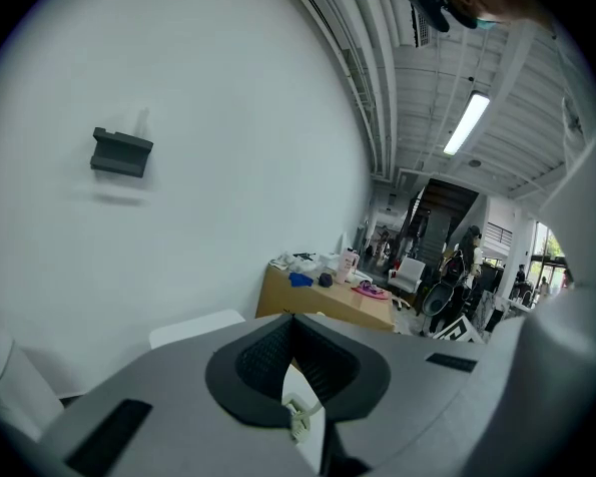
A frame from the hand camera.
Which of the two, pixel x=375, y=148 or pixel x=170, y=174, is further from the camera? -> pixel x=375, y=148
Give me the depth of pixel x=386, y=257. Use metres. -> 3.85
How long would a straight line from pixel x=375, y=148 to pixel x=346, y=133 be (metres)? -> 1.14
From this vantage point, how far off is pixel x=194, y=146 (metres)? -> 0.41
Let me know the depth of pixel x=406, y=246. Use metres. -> 3.44
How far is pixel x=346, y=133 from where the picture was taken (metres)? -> 1.44
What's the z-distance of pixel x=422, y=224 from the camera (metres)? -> 2.82
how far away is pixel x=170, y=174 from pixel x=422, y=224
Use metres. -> 3.98
